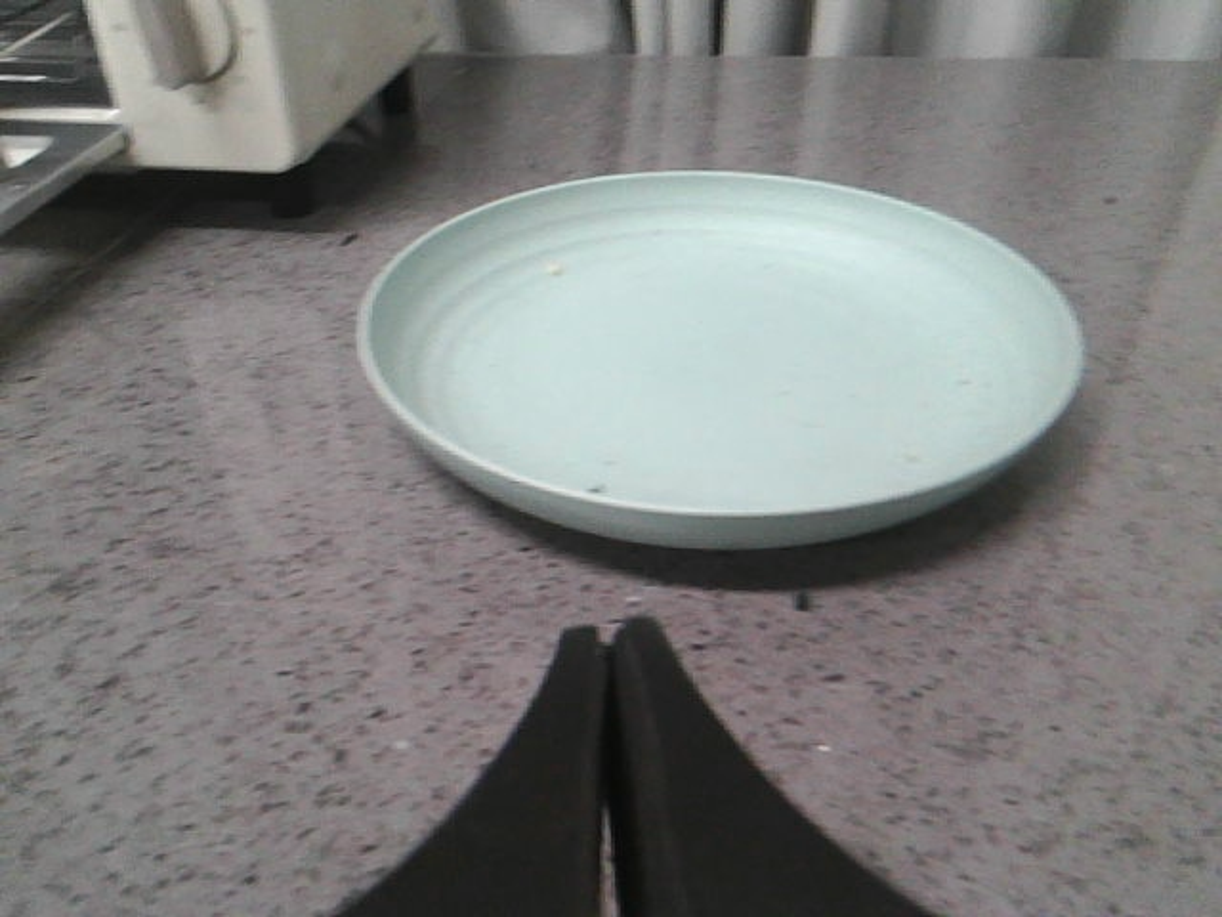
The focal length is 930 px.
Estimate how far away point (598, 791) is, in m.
0.078
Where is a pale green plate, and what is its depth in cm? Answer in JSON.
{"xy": [718, 344], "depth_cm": 29.7}
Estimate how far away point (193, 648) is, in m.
0.198
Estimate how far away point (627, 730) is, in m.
0.088
